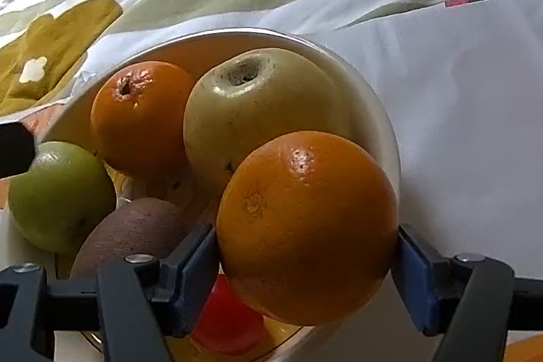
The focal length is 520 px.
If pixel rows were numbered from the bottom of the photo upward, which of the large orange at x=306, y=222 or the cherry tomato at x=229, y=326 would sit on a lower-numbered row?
the cherry tomato
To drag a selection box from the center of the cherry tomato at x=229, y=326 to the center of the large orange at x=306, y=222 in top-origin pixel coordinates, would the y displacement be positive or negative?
negative
